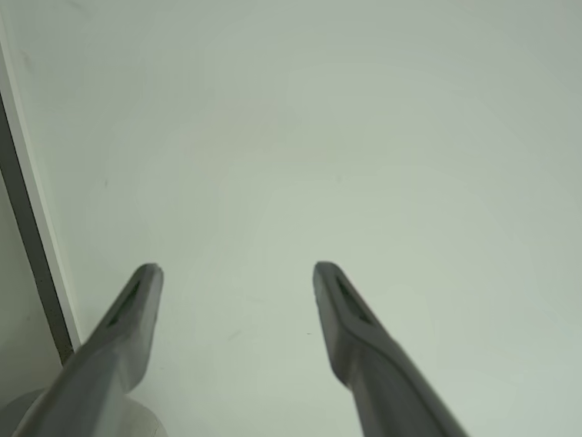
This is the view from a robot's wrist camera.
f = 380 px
### Check: the point at 447,170 nearer than 1000 mm to camera? Yes or no?
Yes

### How much farther from the viewer is the point at 488,411 than the point at 300,168? In millimetres, please. Digits only.
283

### From the camera, how far is the point at 433,74? In millimetres, please. Digits only.
605

### If I'm looking through this camera, how far away is the point at 18,149? In millimetres, please. Digits only.
593

### Tell me how far into the scene the point at 324,120 sits, measured from the camera. In millimetres, please. Digits only.
623

### What's the depth to the point at 297,168? In millimetres, please. Digits only.
654

### If you stretched a string from the point at 297,168 straight to the point at 18,149, how long would it be? In millimetres, please. Digits only.
490

